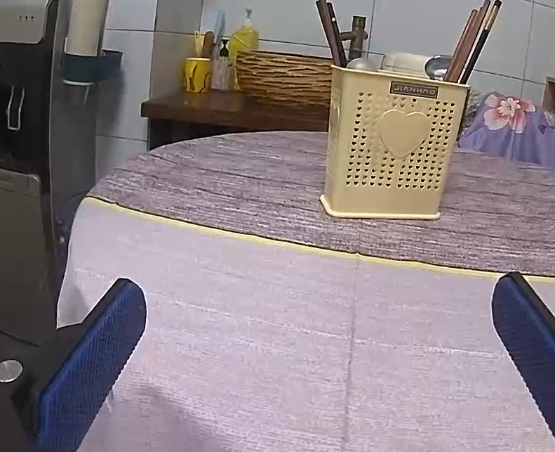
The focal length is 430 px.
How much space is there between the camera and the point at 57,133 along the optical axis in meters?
0.93

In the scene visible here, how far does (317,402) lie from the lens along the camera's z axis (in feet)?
0.71

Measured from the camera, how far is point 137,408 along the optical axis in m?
0.20

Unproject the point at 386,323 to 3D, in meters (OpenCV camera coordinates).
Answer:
(0.073, 0.068, 0.286)

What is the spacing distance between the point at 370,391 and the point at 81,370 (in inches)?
7.16

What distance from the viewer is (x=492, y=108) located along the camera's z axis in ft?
3.18

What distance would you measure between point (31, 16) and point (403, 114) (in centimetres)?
83.0

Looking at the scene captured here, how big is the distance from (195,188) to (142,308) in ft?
1.27

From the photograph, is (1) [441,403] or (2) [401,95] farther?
(2) [401,95]

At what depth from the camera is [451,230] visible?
44.0cm

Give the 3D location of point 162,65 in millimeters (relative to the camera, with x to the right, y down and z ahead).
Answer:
(-332, -439, 1121)

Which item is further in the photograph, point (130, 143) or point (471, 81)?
point (471, 81)

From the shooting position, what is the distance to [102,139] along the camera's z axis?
1151 millimetres

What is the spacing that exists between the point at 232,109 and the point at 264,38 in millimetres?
489

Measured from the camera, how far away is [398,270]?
14.01 inches

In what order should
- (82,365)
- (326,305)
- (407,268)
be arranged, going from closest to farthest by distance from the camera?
(82,365), (326,305), (407,268)

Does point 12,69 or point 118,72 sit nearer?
point 12,69

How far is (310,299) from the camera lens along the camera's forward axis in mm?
308

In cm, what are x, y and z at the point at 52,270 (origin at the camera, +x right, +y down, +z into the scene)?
(-57.8, 13.2, 100.0)

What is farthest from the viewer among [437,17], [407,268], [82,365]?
[437,17]

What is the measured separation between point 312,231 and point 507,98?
84.3 cm

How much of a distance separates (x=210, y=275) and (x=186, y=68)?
1110 mm

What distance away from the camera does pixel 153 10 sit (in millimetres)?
995
